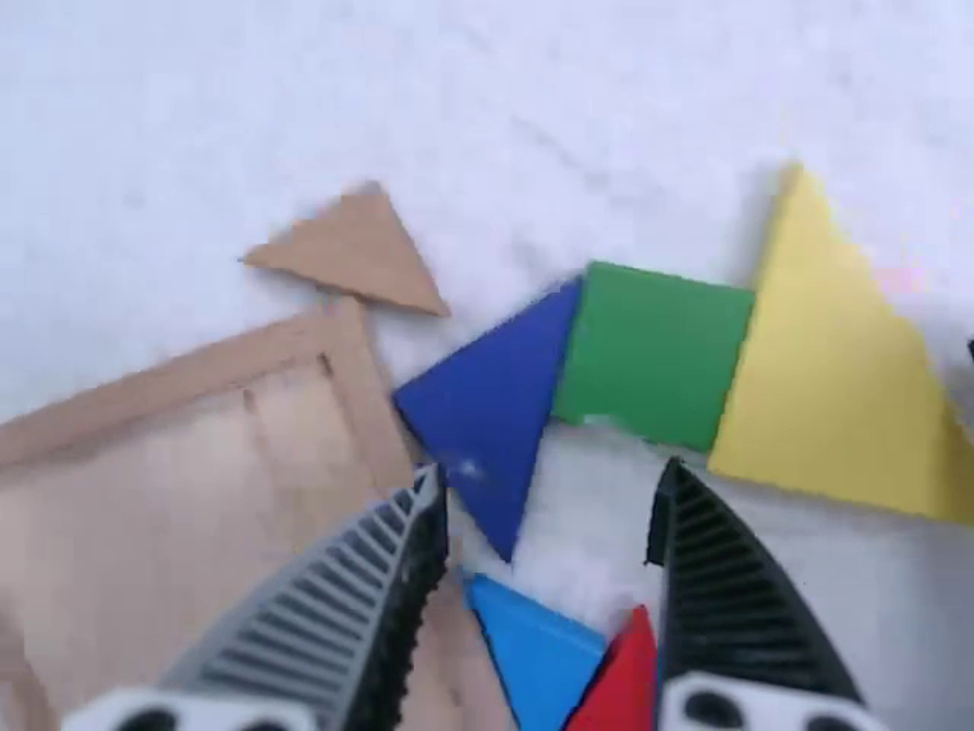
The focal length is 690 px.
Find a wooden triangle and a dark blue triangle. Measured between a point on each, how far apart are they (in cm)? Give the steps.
Wooden triangle: at (353, 253), depth ≈ 17.2 cm
Dark blue triangle: at (496, 399), depth ≈ 16.8 cm
Offset across the image ≈ 5.1 cm
Depth offset = 17.2 - 16.8 = 0.4 cm
Distance = √(offset across the image² + depth offset²) = √(5.1² + 0.4²) = 5.1 cm
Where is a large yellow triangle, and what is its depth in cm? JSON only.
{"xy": [828, 381], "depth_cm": 15.7}
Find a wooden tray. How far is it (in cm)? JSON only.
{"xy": [169, 459], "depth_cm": 18.3}
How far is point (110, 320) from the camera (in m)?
0.184
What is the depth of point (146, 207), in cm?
18.2
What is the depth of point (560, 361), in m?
0.166
